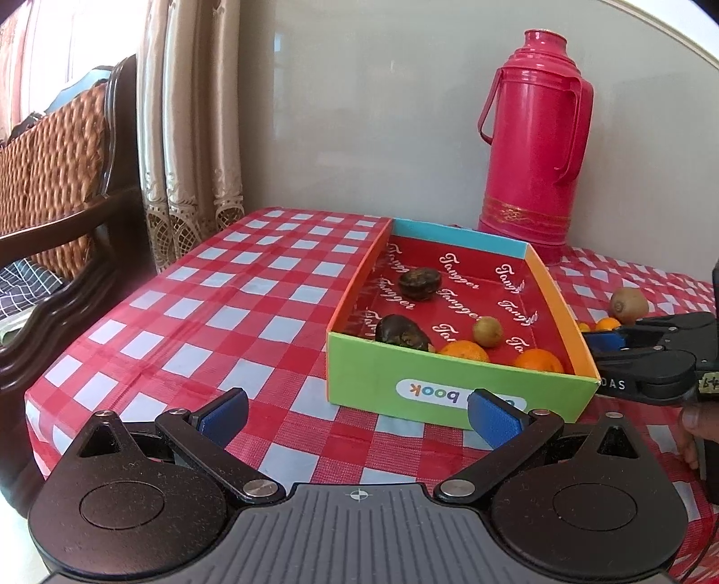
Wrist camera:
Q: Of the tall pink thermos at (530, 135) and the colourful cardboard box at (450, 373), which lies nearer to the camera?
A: the colourful cardboard box
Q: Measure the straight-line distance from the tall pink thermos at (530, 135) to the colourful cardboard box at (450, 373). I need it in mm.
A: 382 mm
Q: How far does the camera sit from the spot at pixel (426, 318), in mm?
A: 308 mm
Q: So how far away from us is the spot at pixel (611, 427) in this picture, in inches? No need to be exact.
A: 3 in
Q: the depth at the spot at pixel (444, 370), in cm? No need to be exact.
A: 18 cm
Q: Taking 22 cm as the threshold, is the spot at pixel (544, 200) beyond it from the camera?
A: yes
